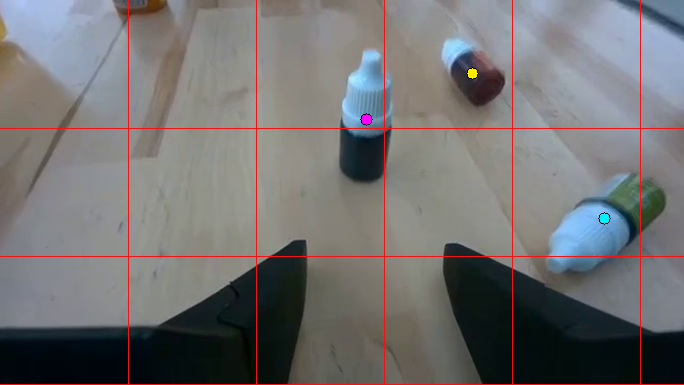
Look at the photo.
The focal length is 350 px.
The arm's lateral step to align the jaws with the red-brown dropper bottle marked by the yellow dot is 5.1 centimetres right.
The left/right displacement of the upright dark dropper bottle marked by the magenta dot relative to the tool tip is 0.3 centimetres left.
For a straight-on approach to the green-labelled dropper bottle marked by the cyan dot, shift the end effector 6.9 centimetres right and 1.3 centimetres up.
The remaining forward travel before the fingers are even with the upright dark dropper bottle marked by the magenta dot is 2.1 centimetres.
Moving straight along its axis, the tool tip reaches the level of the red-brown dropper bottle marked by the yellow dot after 7.8 centimetres.
